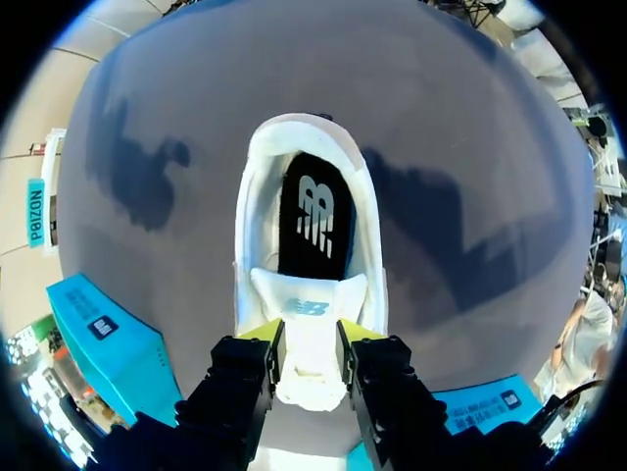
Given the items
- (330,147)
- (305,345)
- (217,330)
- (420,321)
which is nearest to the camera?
(330,147)

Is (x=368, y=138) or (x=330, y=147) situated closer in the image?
(x=330, y=147)

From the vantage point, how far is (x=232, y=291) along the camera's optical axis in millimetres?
223

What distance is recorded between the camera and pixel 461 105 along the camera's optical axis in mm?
158

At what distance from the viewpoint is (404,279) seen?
7.97 inches

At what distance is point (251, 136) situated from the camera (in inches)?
7.44

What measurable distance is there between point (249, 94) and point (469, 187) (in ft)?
0.871

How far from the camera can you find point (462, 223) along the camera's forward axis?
0.607 feet

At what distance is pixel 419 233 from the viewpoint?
192 mm

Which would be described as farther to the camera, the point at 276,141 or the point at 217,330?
the point at 217,330

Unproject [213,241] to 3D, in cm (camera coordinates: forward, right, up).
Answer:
(21.4, -11.0, -0.1)

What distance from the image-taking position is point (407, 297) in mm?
206

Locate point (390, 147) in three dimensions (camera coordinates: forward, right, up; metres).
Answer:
(0.179, 0.078, 0.091)

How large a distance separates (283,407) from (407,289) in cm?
27.7

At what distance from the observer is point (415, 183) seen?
0.184 meters

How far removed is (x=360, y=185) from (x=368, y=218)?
0.062ft

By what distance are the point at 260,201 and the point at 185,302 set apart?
205 mm

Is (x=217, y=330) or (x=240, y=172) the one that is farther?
(x=217, y=330)

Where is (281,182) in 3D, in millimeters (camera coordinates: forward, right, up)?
(150, -22, 44)

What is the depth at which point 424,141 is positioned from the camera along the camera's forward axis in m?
0.174

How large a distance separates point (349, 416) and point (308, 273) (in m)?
0.295

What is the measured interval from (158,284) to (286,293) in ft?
0.813

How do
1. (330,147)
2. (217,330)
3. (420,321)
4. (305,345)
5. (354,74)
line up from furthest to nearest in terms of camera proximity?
(217,330), (420,321), (354,74), (305,345), (330,147)
